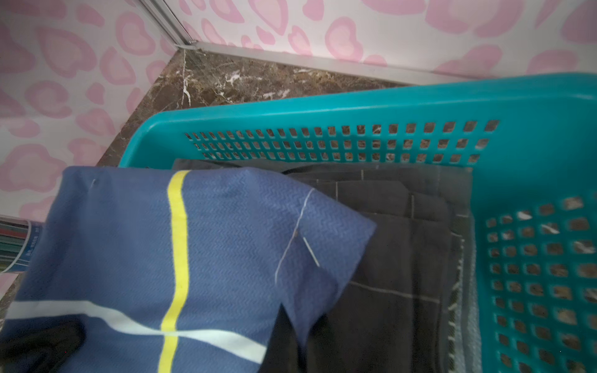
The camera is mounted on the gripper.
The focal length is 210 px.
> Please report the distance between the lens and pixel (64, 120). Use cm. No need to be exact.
40 centimeters.
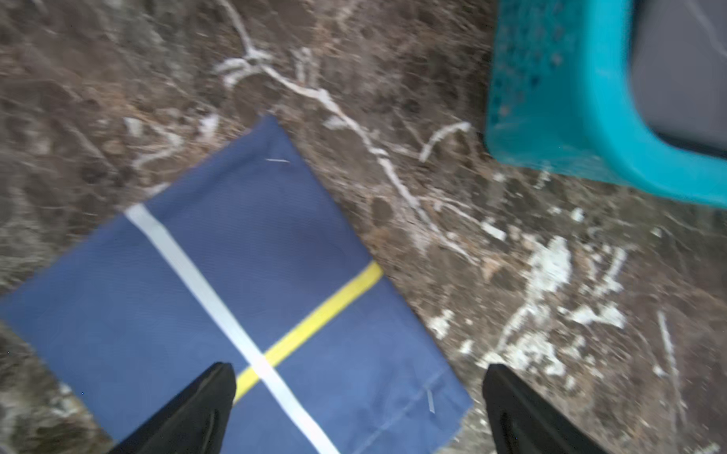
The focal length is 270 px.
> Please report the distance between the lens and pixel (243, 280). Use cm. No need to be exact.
16 centimeters.
